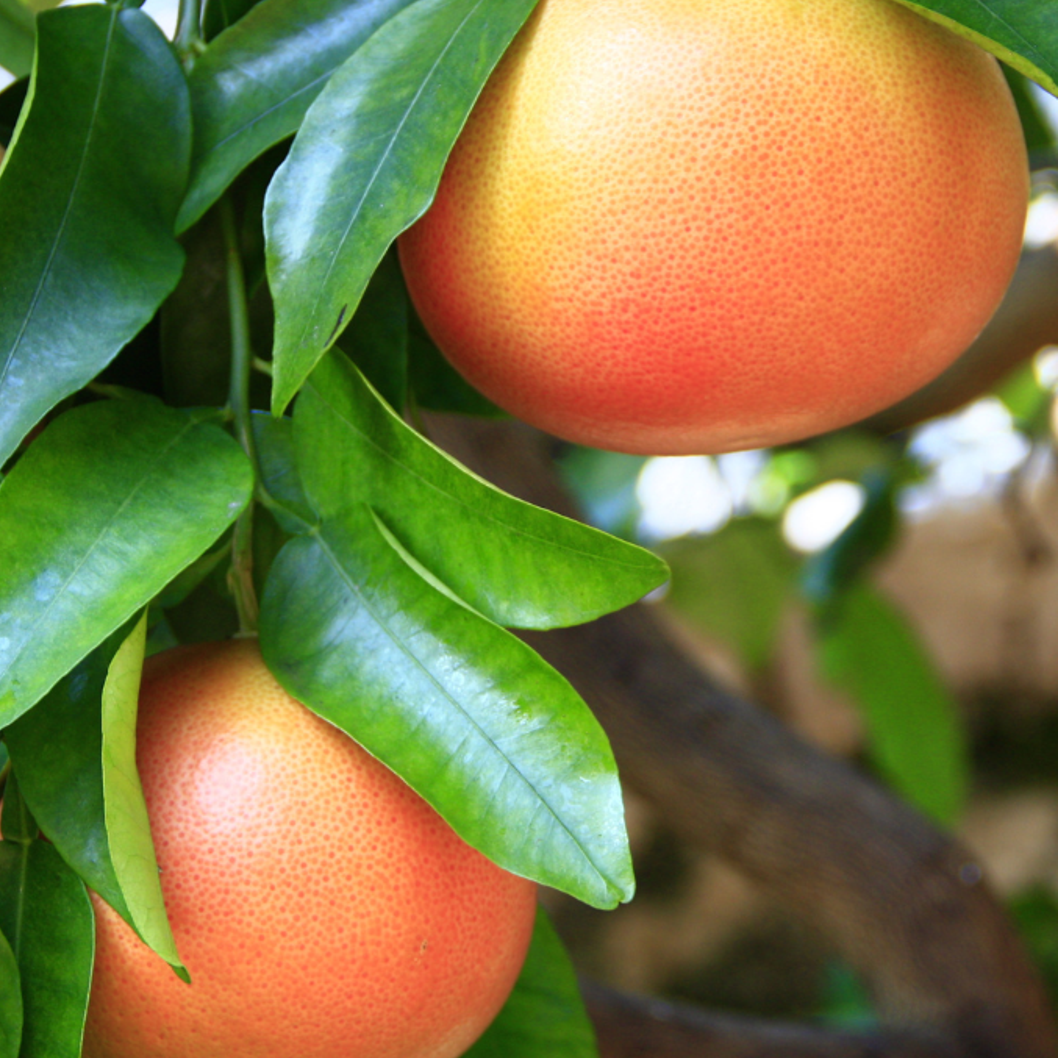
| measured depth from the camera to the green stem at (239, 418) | 51 centimetres |
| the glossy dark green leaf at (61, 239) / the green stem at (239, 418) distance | 5 centimetres |
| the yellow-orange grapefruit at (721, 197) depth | 47 centimetres |
